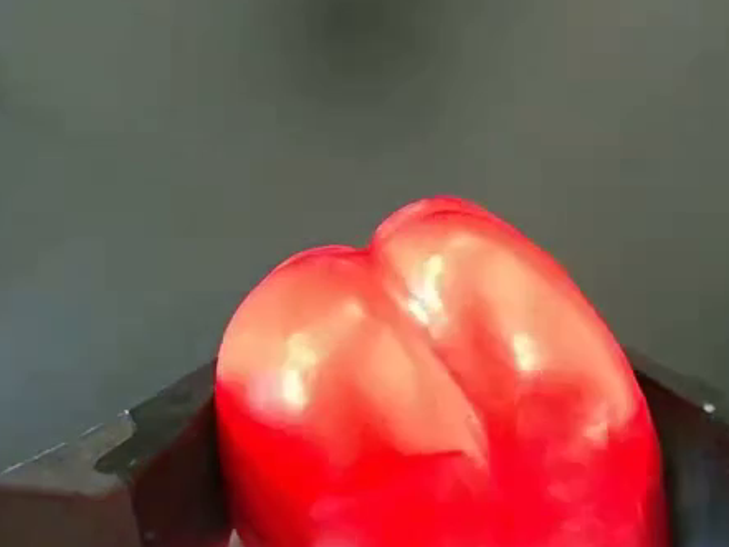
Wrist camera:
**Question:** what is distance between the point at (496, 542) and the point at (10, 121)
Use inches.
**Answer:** 13.8

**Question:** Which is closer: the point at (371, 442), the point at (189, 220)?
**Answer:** point at (371, 442)

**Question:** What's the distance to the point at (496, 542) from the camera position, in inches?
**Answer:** 2.8

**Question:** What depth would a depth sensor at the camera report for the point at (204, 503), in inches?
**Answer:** 3.1

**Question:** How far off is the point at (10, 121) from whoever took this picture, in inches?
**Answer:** 12.4

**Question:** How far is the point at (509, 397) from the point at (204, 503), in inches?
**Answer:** 1.8

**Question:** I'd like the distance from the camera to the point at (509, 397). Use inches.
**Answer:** 2.9

